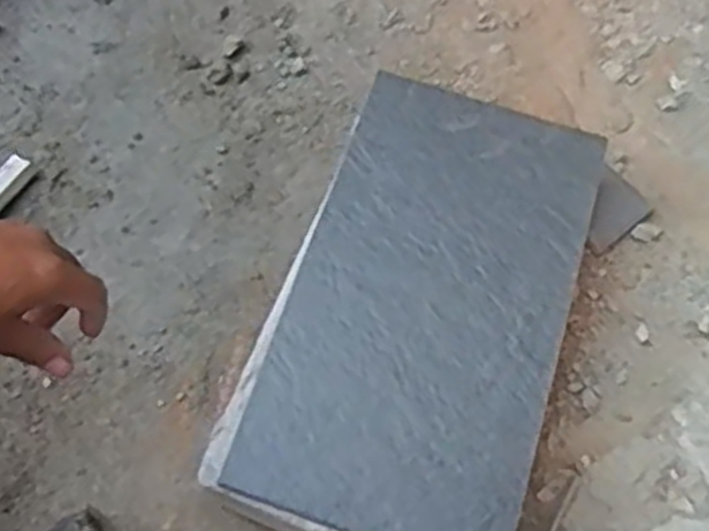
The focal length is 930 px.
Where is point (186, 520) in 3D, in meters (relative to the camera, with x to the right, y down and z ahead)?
(-0.140, 0.211, 0.774)

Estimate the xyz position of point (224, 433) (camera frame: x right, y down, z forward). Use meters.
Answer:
(-0.102, 0.130, 0.724)

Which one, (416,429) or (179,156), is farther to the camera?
(179,156)

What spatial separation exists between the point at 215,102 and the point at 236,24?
10.2 cm

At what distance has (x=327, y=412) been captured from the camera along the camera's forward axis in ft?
2.39

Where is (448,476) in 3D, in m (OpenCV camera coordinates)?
(0.070, 0.158, 0.718)

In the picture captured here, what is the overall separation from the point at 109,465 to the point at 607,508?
0.41 m

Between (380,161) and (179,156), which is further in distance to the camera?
(179,156)

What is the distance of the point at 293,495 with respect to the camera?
70.3 cm

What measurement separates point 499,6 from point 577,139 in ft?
0.80

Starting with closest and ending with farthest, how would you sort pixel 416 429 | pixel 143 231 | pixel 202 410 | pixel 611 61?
pixel 416 429
pixel 202 410
pixel 143 231
pixel 611 61

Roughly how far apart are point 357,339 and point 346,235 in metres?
0.09

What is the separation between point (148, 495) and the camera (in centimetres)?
77.6

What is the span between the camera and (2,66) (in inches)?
37.82

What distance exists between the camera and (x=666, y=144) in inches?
36.68

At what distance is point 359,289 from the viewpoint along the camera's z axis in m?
0.77

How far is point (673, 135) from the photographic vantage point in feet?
3.08

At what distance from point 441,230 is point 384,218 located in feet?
0.16

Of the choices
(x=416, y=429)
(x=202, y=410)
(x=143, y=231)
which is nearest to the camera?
(x=416, y=429)

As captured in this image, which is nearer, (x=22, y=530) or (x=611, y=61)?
(x=22, y=530)

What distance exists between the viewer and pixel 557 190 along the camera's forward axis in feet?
2.69

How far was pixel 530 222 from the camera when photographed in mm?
807

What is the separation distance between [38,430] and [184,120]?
1.127 ft
